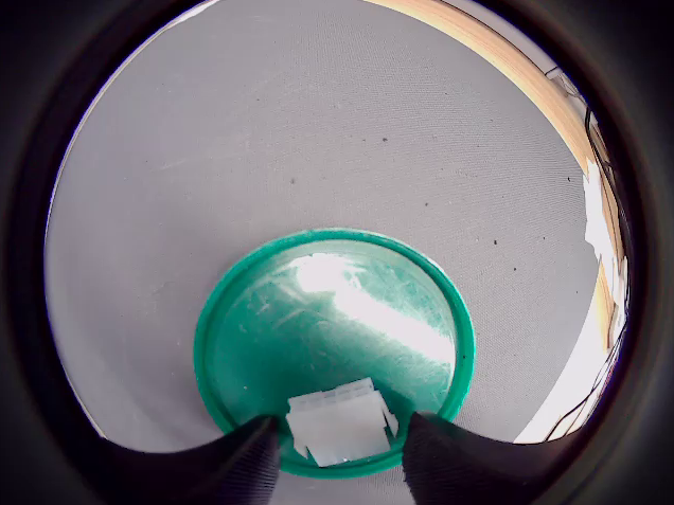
- From the viewpoint of this shot, is the green lid at (335, 348) under 6 cm away? Write 1 for yes and 0 for no.
- 0
- How far away does the spot at (382, 69) sit from the point where this was shot (cm)? No need to be exact. Tell me briefly.
- The depth is 9 cm.
- What distance is there between the spot at (431, 231) and the white terminal at (338, 421) (cm)? No need to be exact. Tell me briefly.
- Estimated: 6 cm.
- Please tell me the depth of the white terminal at (338, 421) as seen from the camera. Give it in cm. No need to be exact. Tell me briefly.
- About 7 cm from the camera.
- Estimate how far the spot at (172, 123) lies from the spot at (170, 98) in the physical scene. Give it in cm. No need to be exact. Tell me briefly.
- Close to 2 cm.
- Compute the depth of the spot at (219, 334) in camera coordinates. Give it in cm. No need to be exact. Tell me briefly.
- 8 cm.
- What depth would a depth sensor at the camera report for the spot at (139, 289) (cm)? No need to be exact. Tell me briefly.
- It's about 8 cm away.
- Need depth of the spot at (170, 98) from the camera. Give it in cm. No need to be exact. Tell me briefly.
- It's 8 cm away.
